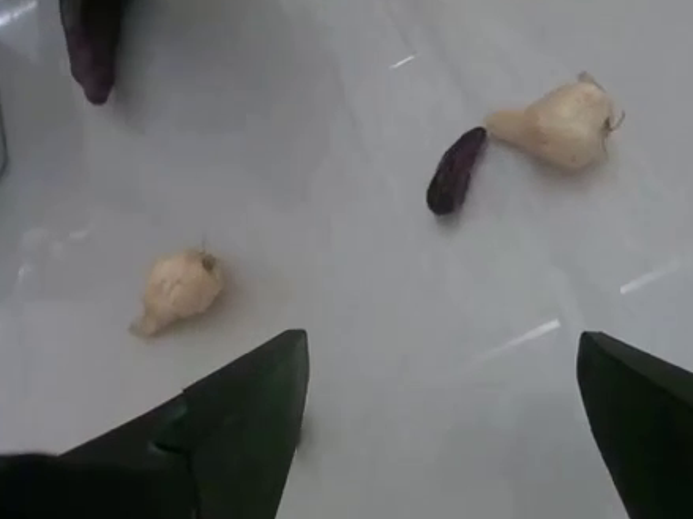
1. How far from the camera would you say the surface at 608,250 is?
0.247 meters.
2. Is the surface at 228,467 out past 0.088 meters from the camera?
Nope
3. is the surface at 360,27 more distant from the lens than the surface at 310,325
Yep
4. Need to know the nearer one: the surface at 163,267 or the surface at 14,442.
The surface at 163,267 is in front.
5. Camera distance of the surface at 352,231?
0.301 meters, roughly.
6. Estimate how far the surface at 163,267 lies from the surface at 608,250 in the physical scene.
Estimated: 0.237 meters.
